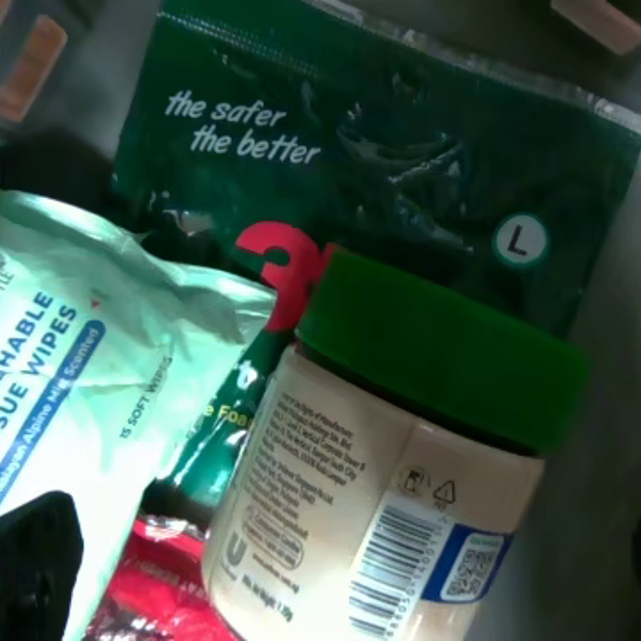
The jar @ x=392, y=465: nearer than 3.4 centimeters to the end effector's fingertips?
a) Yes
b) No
a)

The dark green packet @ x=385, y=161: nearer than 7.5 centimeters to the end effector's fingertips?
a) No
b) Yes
a)

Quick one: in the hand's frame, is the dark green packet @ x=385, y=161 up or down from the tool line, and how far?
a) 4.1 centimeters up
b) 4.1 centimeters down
a)

